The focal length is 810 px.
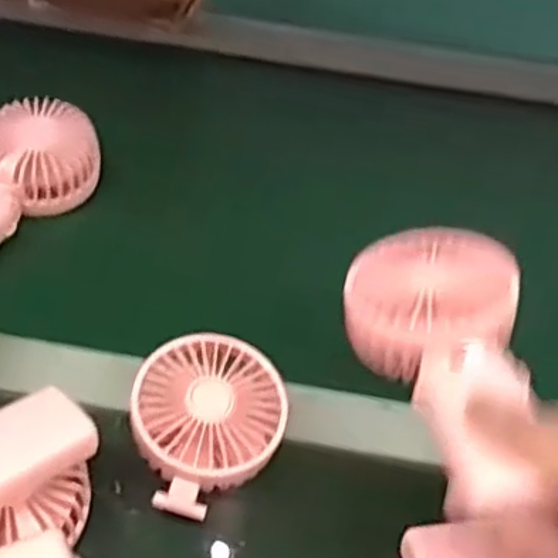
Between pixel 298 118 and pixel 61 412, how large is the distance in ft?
1.719

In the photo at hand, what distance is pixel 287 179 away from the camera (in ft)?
2.843

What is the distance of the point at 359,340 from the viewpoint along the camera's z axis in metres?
0.451

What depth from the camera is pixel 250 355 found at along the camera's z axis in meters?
0.475

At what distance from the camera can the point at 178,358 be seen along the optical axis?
465mm

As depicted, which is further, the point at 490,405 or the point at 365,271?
the point at 365,271

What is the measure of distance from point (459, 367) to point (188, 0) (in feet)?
1.543

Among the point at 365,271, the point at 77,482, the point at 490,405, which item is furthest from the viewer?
the point at 365,271

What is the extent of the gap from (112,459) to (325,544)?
0.434 ft

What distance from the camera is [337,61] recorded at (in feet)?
2.682

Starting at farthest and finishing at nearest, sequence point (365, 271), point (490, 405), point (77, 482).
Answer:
point (365, 271)
point (77, 482)
point (490, 405)

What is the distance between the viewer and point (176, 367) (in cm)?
46.0

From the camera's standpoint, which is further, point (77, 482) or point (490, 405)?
point (77, 482)

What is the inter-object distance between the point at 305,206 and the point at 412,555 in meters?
0.483

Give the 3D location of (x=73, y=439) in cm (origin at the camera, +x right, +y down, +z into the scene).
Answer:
(-10.4, 8.1, 39.7)

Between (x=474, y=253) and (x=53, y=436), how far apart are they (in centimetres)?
24.8

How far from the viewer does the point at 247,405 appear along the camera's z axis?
46.0 cm

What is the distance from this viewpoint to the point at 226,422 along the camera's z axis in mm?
451

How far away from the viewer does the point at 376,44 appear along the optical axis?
0.821 metres

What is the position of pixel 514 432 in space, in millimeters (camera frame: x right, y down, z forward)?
(100, 67, 359)

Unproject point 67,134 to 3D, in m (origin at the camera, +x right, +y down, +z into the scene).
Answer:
(-0.152, -0.103, 0.577)
